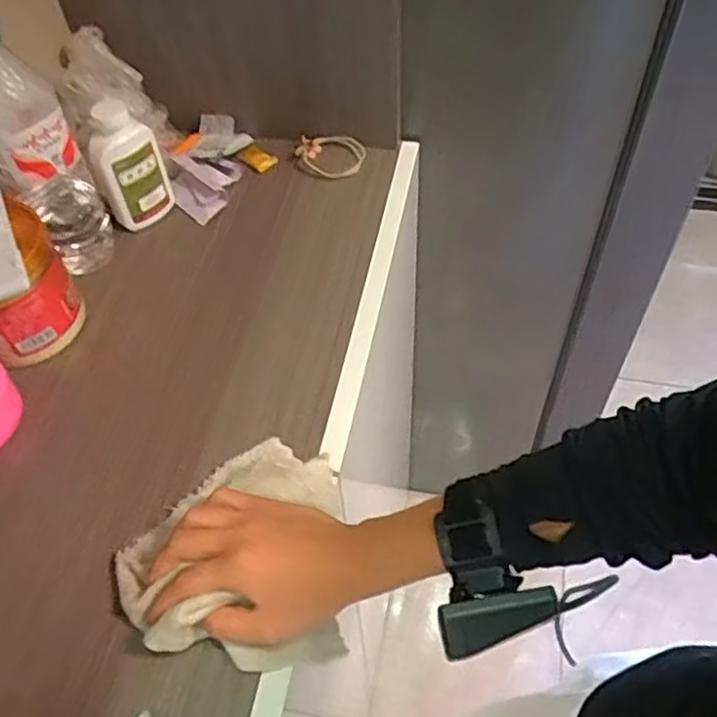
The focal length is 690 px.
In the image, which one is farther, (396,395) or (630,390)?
(630,390)

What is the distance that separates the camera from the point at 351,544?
1.405 feet

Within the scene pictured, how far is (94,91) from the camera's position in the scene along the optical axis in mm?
642

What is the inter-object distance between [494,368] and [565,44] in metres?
0.66

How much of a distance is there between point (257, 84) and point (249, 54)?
0.104 feet

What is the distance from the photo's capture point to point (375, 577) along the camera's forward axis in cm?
41.8

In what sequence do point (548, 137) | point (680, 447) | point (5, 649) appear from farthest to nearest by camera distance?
point (548, 137) > point (5, 649) > point (680, 447)

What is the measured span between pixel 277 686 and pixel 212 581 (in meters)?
0.08

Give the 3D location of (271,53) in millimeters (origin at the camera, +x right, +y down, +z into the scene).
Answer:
(-86, -299, 680)

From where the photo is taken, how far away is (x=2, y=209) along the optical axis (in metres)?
0.53

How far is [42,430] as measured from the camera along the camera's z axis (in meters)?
0.56

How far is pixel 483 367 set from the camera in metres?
1.33

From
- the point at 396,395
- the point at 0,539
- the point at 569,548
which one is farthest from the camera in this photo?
the point at 396,395

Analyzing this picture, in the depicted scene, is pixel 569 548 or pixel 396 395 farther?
pixel 396 395

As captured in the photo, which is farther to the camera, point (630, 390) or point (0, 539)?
point (630, 390)

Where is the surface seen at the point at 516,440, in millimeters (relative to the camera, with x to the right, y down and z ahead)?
(330, 171, 1456)

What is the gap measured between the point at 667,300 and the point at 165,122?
4.972 ft

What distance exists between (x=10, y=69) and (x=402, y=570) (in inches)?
17.45

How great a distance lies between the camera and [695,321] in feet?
5.94

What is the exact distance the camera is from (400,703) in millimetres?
1218

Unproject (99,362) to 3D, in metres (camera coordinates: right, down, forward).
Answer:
(-0.226, 0.004, 0.606)

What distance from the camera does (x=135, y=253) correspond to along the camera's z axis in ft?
2.16

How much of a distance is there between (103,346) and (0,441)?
12.2 centimetres
